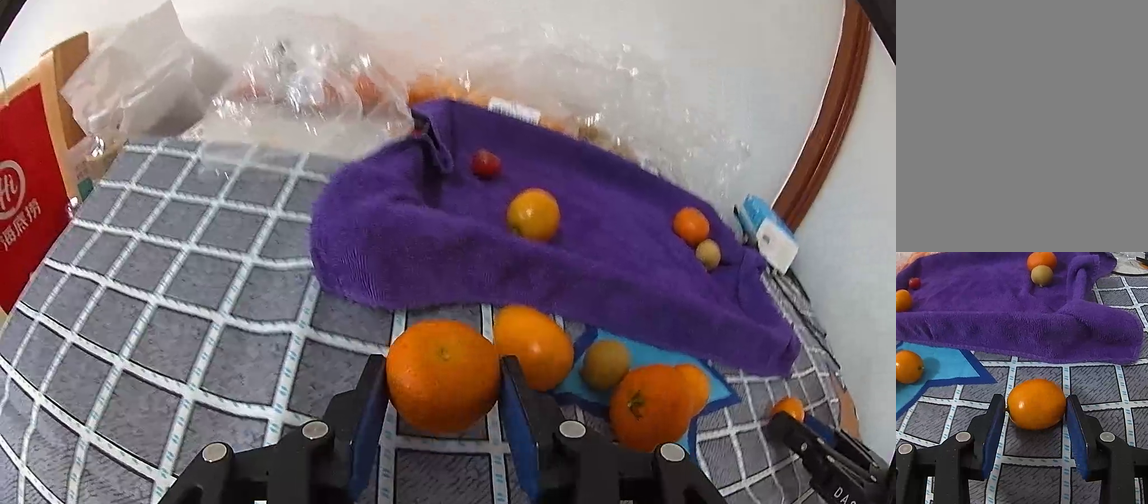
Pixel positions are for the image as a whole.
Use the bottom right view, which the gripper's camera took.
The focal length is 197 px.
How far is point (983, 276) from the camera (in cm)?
27.6
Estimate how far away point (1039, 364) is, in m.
0.16
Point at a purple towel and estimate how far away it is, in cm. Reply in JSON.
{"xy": [983, 312], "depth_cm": 15.1}
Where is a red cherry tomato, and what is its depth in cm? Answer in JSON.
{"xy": [914, 283], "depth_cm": 27.7}
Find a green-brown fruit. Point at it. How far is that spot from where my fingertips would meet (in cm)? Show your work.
Where the fingertips would meet: at (1036, 403), depth ~ 12.9 cm
Green-brown fruit: at (1041, 275), depth ~ 22.3 cm
Forward = object depth - fingertip depth = 22.3 - 12.9 = 9.4 cm
Right of the fingertips ~ 0.7 cm
Down from the fingertips ~ -12.4 cm
Total distance = sqrt(forward**2 + right**2 + down**2) = sqrt(9.4**2 + 0.7**2 + (-12.4)**2) = 15.6 cm
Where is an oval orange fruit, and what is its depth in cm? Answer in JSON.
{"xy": [1036, 404], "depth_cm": 10.3}
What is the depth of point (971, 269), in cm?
30.5
